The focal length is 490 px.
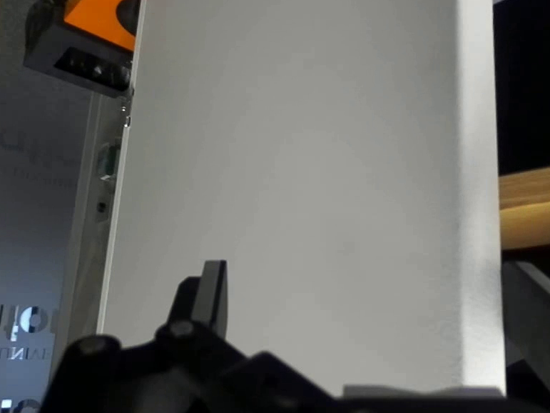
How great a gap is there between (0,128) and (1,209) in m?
0.299

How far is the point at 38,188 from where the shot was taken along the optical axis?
181.5 centimetres

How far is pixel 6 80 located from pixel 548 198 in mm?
1969

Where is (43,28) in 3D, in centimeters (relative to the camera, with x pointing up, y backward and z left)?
(41.5, -113.4, 53.9)

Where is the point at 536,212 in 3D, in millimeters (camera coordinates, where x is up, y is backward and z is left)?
(-4, -310, -164)

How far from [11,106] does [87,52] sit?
0.809 metres

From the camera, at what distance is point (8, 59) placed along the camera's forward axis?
1.832 m

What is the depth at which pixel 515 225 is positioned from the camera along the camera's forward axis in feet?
1.064

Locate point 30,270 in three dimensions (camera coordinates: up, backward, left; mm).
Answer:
(-232, -1739, 886)

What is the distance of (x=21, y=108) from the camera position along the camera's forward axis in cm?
182.6

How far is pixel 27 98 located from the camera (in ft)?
6.077

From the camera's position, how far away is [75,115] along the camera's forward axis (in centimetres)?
198.3

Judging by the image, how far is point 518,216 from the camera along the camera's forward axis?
31.9cm

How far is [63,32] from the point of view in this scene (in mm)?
1105

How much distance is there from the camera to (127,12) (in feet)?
3.456
